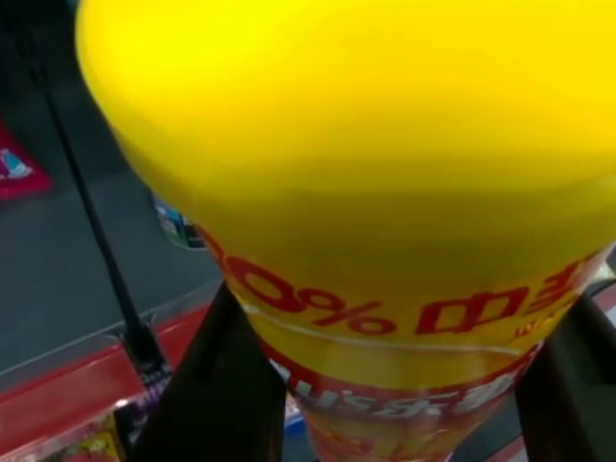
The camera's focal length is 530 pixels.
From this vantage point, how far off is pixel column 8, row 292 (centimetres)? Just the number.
34.0
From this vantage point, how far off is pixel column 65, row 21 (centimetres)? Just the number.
48.1
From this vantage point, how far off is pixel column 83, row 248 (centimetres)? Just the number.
36.2
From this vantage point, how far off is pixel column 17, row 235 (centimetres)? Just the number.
37.5
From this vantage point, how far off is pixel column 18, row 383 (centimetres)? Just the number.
29.3
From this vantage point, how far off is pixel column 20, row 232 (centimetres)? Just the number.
37.6
